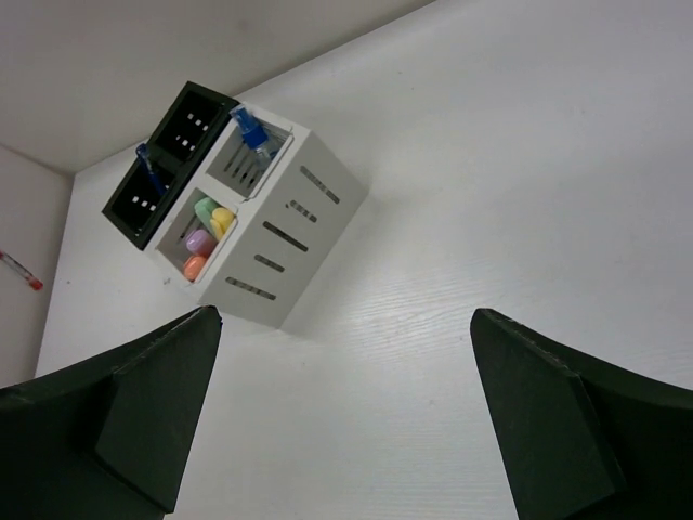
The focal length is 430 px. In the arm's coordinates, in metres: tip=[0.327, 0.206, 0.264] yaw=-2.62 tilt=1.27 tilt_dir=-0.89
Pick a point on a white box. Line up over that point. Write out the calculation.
White box: pixel (292, 249)
Where the gripper would land: (485, 381)
Gap right in the image ≈ -0.166 m
Gap up in the image ≈ 0.132 m
Image right, in the arm's axes = (cos(yaw), sin(yaw)) = (cos(-2.62), sin(-2.62)) = (-0.867, -0.498)
Image up, in the arm's axes = (-sin(yaw), cos(yaw)) = (0.498, -0.867)
Move = gap right × image right + gap up × image up = -0.166 × (-0.867, -0.498) + 0.132 × (0.498, -0.867) = (0.210, -0.032) m
Goal = tip + move = (0.327, 0.206) + (0.210, -0.032) = (0.537, 0.174) m
Length of the move = √(0.210² + (-0.032)²) = 0.212 m
Lined up before the move (within 0.02 m)? 0.212 ≥ 0.02, so no
